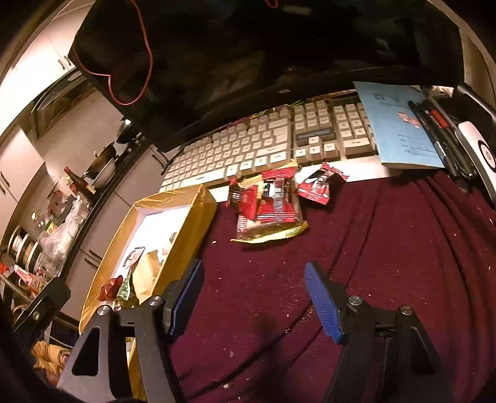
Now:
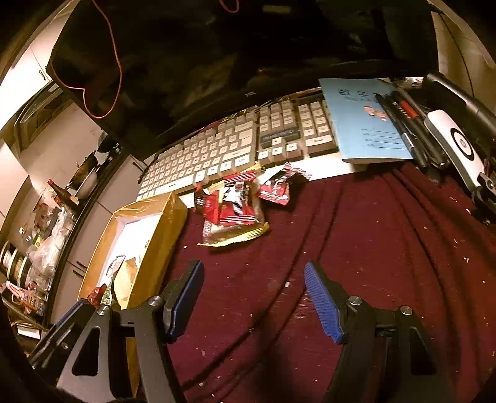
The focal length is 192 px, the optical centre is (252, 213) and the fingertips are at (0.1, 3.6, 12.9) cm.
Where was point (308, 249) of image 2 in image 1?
[348, 250]
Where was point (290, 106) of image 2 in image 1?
[325, 106]
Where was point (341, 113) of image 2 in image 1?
[377, 117]
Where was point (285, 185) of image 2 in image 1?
[325, 184]
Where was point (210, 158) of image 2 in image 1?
[243, 153]
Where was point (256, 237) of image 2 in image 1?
[294, 235]
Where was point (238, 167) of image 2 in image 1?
[274, 163]
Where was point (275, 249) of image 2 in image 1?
[314, 249]
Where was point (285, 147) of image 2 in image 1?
[322, 147]
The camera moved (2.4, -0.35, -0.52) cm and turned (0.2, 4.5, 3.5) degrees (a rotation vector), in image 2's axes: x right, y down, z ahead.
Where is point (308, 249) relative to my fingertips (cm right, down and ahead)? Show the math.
Same point in image 1: (348, 250)
Lens distortion: too large to triangulate
Estimated depth ~ 16.3 cm
Right of the camera ~ 5.0 cm
Down from the camera ~ 3.2 cm
Offset = (right, down, depth) - fingertips = (5.0, 3.2, 16.3) - (0.1, 3.6, 12.9) = (4.9, -0.4, 3.4) cm
Between the fingers? no
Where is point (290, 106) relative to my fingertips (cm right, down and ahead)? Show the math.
Same point in image 1: (325, 106)
Lens distortion: too large to triangulate
Estimated depth ~ 26.0 cm
Right of the camera ~ 5.8 cm
Down from the camera ~ -16.5 cm
Offset = (right, down, depth) - fingertips = (5.8, -16.5, 26.0) - (0.1, 3.6, 12.9) = (5.7, -20.1, 13.1) cm
Between the fingers? no
